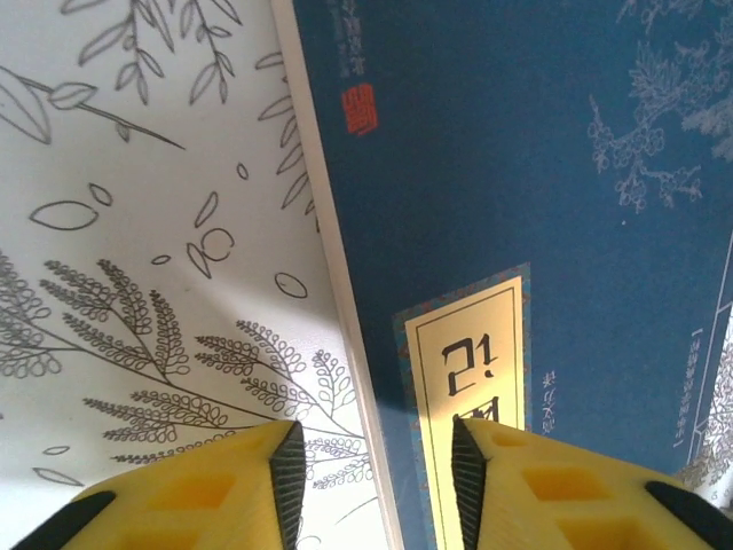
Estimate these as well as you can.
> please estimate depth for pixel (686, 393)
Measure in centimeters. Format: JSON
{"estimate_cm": 15.7}
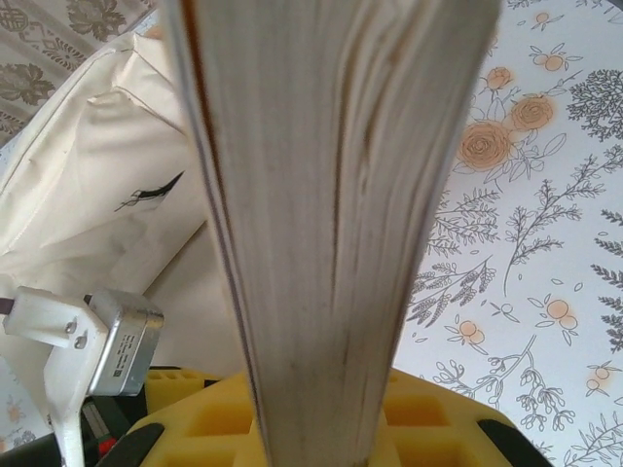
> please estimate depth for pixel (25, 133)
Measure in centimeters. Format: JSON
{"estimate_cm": 36.8}
